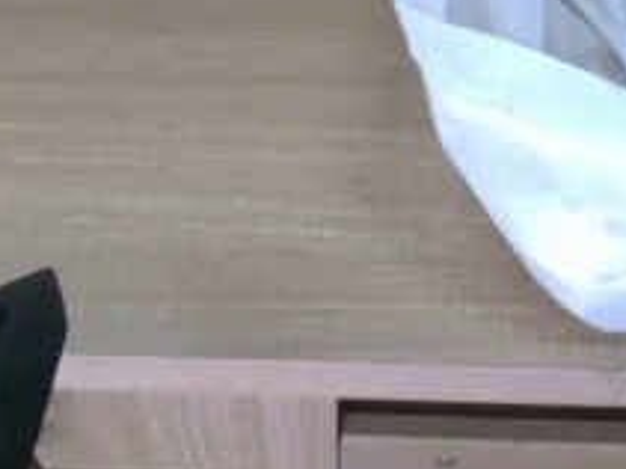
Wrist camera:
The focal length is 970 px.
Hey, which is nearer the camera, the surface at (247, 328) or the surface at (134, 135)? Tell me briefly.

Closer: the surface at (247, 328)

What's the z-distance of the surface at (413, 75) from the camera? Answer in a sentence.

It's about 51cm away.

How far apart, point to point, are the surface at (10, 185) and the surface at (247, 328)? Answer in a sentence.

It's about 14cm.

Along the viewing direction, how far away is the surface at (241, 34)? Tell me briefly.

Estimated at 53cm.

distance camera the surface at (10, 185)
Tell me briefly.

Approximately 46cm.

